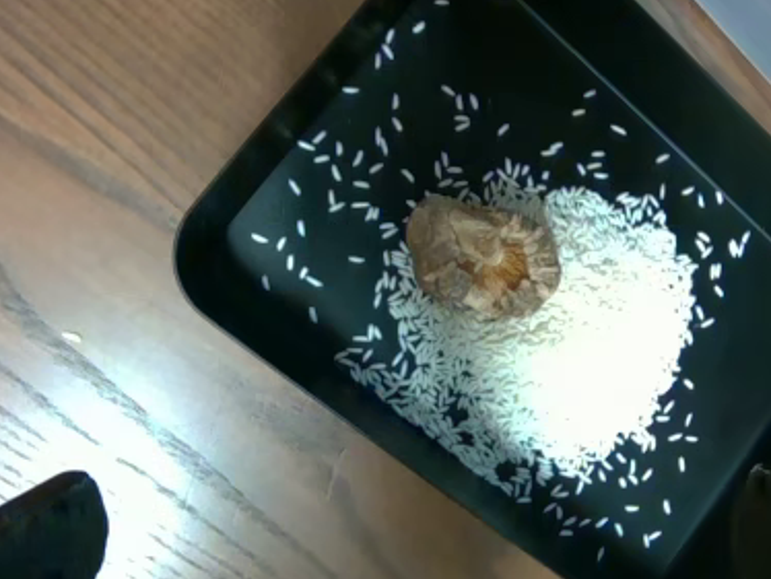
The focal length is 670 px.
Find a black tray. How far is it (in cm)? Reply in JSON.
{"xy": [524, 48], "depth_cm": 28.2}
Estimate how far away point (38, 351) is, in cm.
24.8
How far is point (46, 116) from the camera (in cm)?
24.6
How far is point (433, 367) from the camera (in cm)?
27.8
